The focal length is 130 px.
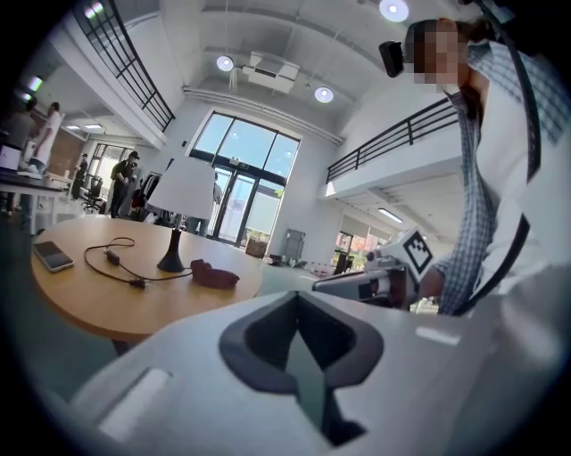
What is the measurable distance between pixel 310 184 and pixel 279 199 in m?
1.096

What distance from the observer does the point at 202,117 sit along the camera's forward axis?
3111mm

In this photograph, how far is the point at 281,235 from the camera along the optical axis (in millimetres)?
4093

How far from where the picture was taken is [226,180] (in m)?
3.774

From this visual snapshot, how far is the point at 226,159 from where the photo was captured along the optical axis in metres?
3.686

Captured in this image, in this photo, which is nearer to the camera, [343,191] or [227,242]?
[343,191]

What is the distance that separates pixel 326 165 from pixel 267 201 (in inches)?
93.32

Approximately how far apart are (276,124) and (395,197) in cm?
413.6

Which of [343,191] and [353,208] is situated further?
[353,208]

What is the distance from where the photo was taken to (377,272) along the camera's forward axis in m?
0.158

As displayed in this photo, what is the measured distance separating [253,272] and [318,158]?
453.6 cm

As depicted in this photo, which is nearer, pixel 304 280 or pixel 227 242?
pixel 304 280

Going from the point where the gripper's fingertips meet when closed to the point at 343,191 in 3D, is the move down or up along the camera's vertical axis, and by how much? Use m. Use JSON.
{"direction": "up", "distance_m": 0.925}

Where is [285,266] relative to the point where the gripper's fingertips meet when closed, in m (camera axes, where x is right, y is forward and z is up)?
(-0.143, 3.482, -1.043)

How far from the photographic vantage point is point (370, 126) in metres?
2.686

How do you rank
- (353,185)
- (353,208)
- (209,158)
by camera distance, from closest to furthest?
(353,185), (209,158), (353,208)

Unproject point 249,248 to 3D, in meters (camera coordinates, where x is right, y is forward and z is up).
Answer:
(-1.170, 3.669, -0.599)

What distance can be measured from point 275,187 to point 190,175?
408.9 cm

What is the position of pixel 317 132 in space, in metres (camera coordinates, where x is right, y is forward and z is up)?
(0.868, 3.874, 3.147)

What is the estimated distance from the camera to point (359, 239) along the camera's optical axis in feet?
16.082

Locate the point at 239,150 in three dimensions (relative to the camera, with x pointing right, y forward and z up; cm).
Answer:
(-163.2, 379.3, 242.6)

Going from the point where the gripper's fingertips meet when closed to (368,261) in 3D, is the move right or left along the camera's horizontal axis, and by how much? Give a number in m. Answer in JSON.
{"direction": "right", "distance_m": 0.127}

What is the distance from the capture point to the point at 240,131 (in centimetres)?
373.7

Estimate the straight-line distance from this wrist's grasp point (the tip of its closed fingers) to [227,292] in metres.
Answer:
0.345

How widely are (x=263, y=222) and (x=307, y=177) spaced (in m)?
2.008

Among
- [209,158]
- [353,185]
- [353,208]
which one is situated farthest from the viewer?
[353,208]

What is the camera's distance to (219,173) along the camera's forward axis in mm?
3689
